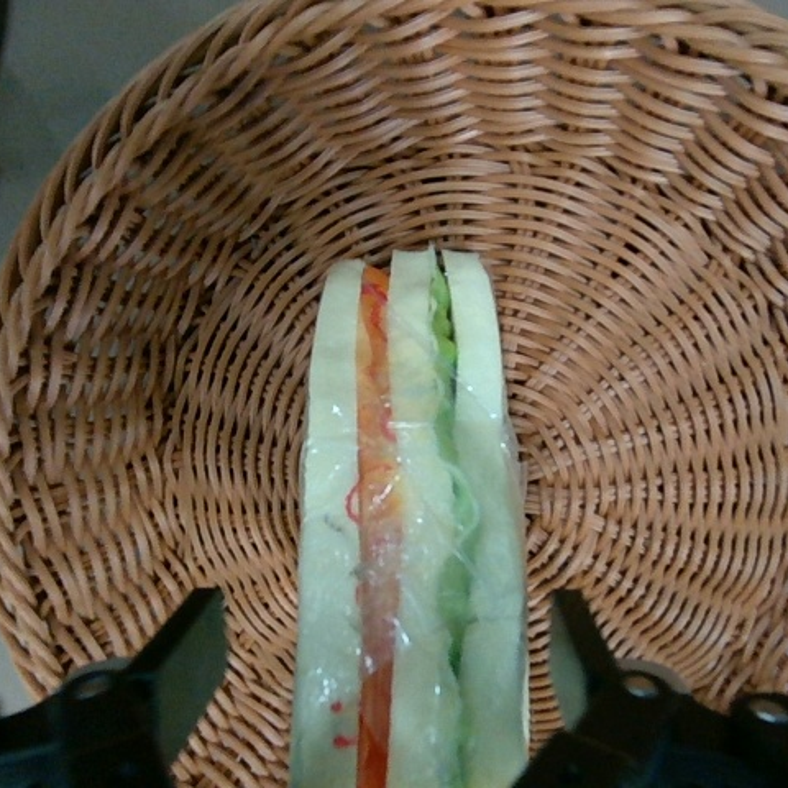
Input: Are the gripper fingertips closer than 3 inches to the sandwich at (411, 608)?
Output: yes
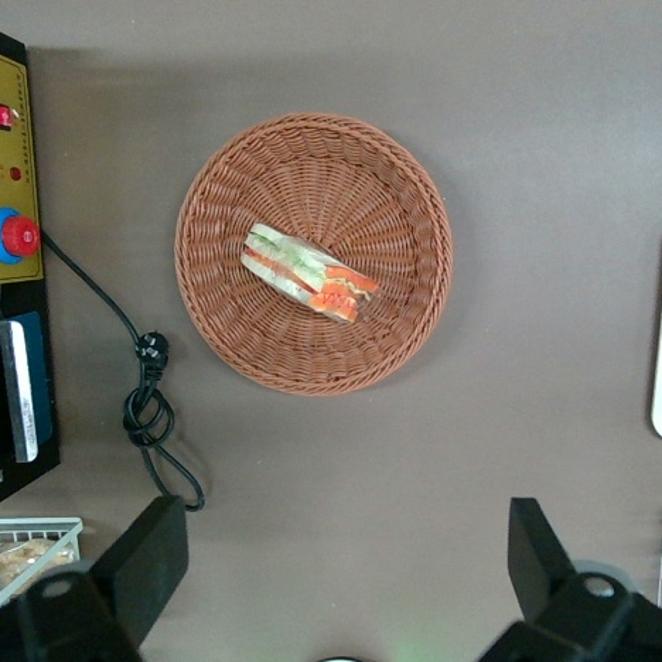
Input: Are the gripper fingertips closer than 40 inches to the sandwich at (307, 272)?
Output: yes
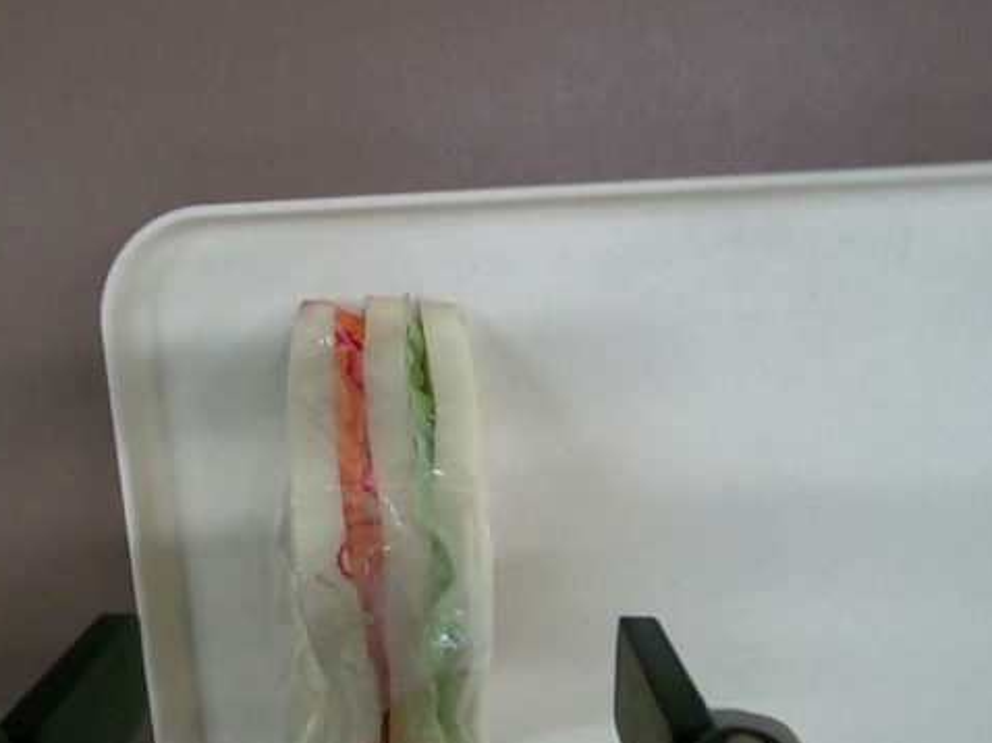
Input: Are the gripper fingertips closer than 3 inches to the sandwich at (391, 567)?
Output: yes
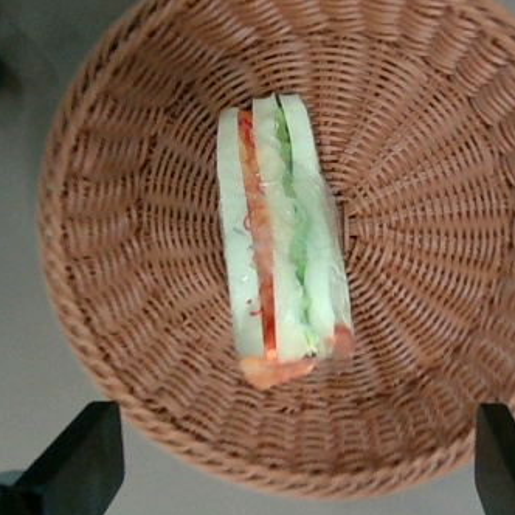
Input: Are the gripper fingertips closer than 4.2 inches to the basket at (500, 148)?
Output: no
